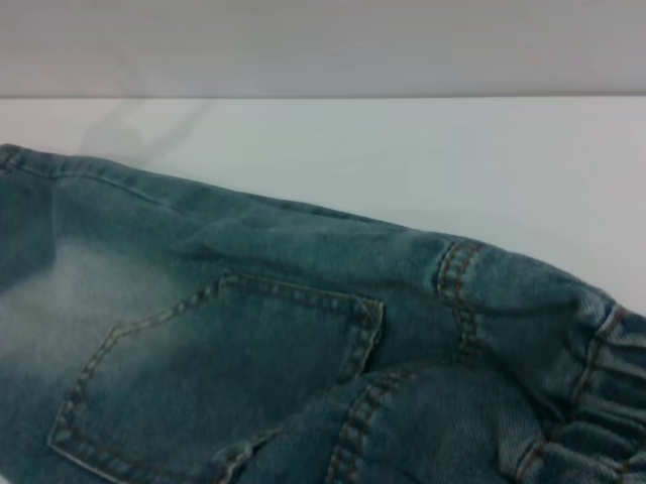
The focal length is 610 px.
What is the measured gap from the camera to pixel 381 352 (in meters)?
0.26

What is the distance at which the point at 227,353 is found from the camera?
0.966ft

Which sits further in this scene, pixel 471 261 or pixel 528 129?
pixel 528 129

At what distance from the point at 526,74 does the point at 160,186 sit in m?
0.23

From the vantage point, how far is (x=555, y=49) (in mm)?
319

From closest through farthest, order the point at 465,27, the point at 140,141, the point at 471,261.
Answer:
1. the point at 471,261
2. the point at 465,27
3. the point at 140,141

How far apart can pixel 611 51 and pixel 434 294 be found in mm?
164

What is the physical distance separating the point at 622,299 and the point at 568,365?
6.0 centimetres

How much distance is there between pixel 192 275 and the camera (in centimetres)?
33.9

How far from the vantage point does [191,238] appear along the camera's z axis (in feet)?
1.15

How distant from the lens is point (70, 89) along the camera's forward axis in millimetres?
517

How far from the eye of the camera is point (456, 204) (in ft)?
1.04

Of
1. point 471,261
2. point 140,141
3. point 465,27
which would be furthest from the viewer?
point 140,141

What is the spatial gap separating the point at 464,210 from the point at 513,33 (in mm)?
96

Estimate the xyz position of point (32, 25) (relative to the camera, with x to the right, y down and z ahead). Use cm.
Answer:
(-22.1, -16.3, 45.9)

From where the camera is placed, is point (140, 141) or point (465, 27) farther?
point (140, 141)

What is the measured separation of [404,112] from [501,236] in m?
0.12

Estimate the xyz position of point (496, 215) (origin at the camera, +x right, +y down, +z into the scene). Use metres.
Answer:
(0.082, -0.014, 0.304)

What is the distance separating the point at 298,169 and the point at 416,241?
5.35 inches

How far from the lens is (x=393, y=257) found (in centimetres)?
26.4

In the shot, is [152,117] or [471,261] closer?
[471,261]

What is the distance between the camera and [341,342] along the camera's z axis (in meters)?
0.27

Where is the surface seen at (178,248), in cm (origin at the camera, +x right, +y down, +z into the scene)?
(-8.7, 0.3, 35.1)
